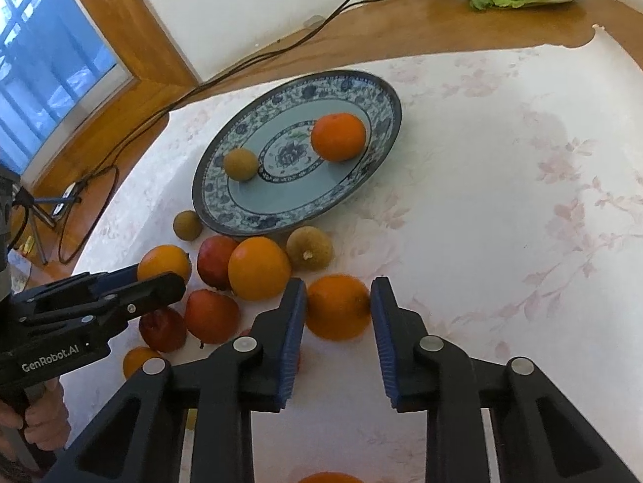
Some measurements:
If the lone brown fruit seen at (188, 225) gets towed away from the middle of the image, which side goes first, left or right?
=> Left.
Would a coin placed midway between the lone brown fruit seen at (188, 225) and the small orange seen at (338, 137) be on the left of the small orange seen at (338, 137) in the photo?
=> Yes.
